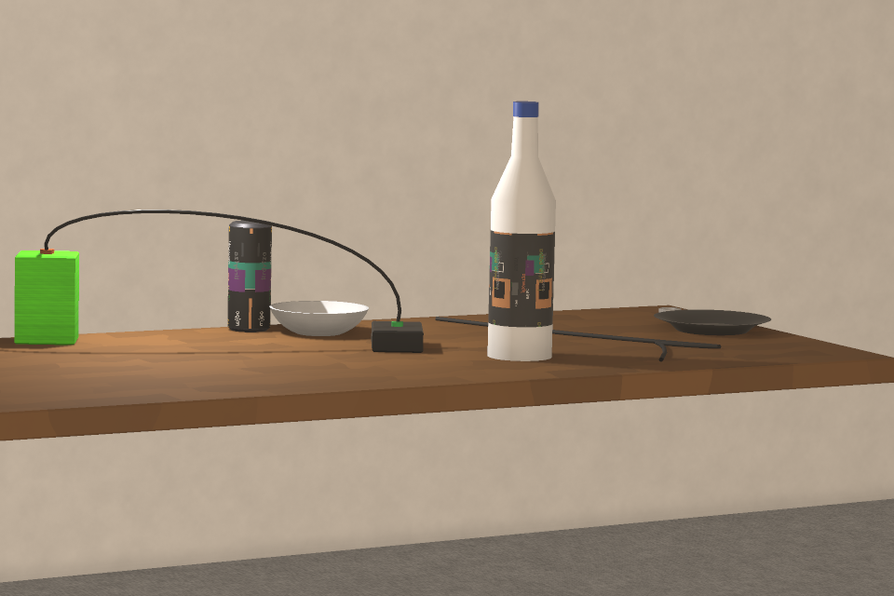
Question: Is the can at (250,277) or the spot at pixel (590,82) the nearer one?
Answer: The can at (250,277).

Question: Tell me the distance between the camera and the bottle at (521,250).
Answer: 11.9 ft.

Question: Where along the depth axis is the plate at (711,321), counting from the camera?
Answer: 13.1 ft.

